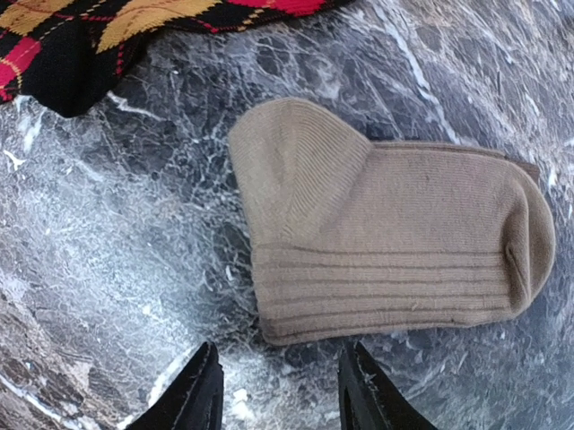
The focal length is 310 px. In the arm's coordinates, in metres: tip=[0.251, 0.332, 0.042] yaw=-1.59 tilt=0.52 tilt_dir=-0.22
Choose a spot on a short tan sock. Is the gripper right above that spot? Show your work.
Short tan sock: pixel (386, 242)
Spot straight below the gripper: (272, 344)
Error right in the picture ~ 0.043 m
Error up in the picture ~ 0.043 m
Picture right, in the arm's axes = (cos(yaw), sin(yaw)) = (cos(-1.59), sin(-1.59)) = (-0.019, -1.000)
Picture up, in the arm's axes = (-sin(yaw), cos(yaw)) = (1.000, -0.019)
Move = error right * picture right + error up * picture up = 0.043 * (-0.019, -1.000) + 0.043 * (1.000, -0.019) = (0.042, -0.044) m
Target = tip + move = (0.251, 0.332) + (0.042, -0.044) = (0.293, 0.288) m
Length of the move = sqrt(0.042**2 + (-0.044)**2) = 0.061 m
Lined up (within 0.02 m)? 0.061 >= 0.02, so no
